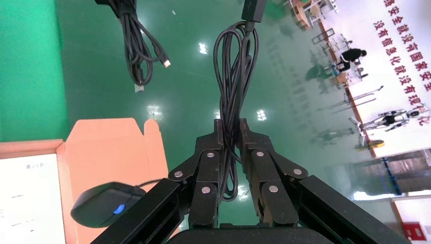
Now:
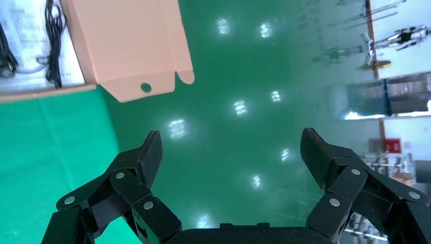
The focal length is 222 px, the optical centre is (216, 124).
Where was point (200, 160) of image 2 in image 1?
out of view
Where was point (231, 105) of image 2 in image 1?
hidden
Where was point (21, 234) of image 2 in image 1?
out of view
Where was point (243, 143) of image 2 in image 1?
out of view
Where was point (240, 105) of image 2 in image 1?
hidden
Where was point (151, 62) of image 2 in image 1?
hidden
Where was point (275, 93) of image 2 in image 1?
hidden
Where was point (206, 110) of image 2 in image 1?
hidden
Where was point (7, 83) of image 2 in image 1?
out of view
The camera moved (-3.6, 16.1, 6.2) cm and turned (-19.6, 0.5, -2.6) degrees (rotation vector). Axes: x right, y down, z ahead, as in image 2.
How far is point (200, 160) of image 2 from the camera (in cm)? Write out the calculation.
Match in image 1: out of view, so can't triangulate
Depth by eye: about 65.9 cm
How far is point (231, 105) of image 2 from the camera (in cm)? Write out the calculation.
Match in image 1: hidden, so can't triangulate
Depth by eye: about 76.2 cm
